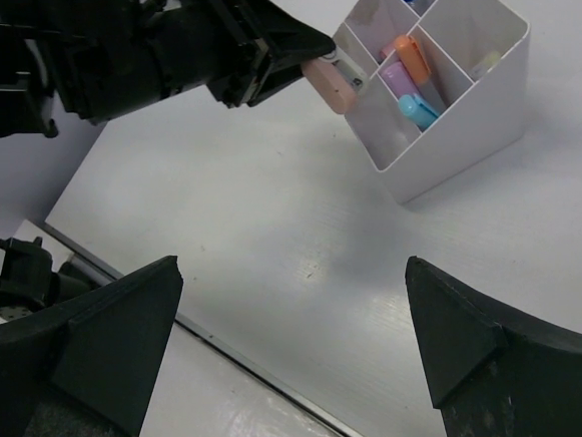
the spot at [123, 409] depth from viewpoint	4.2 inches
the spot at [451, 191] z-depth	15.3 inches
estimated 3D distance, the spot at [530, 130] to the spot at [451, 191]	3.8 inches
closer to camera (the spot at [245, 349] vs the spot at [39, 319])	the spot at [39, 319]
the spot at [20, 118] camera range	9.6 inches
